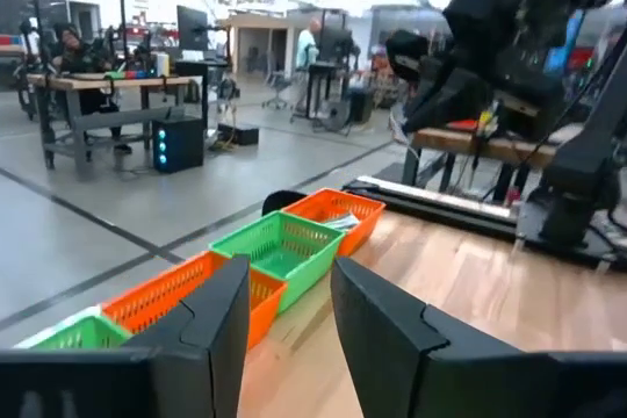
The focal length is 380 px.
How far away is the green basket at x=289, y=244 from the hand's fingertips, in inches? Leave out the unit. 17.2
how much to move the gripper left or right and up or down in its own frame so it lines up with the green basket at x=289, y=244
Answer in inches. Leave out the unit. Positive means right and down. (1.1, 6.8)
